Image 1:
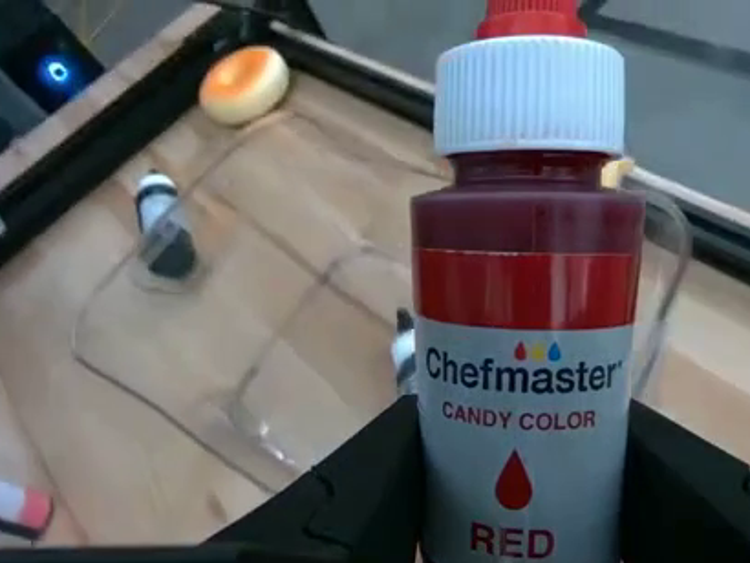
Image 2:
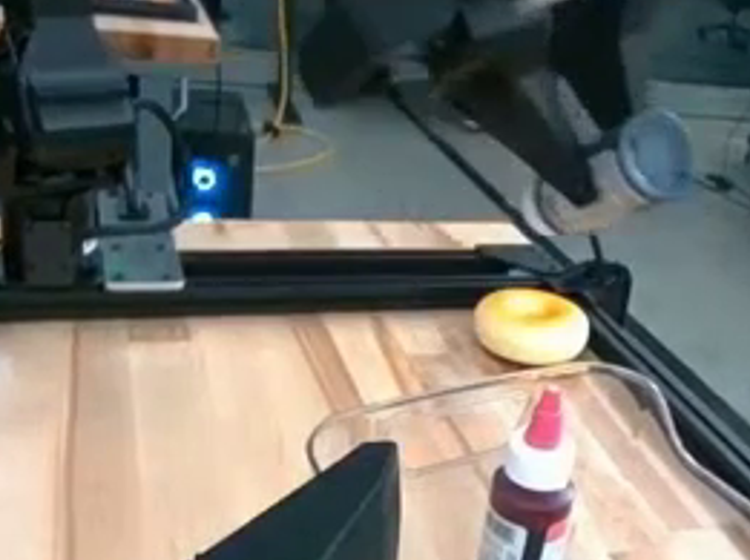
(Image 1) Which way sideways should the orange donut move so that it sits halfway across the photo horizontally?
Right
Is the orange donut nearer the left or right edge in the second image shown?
Right
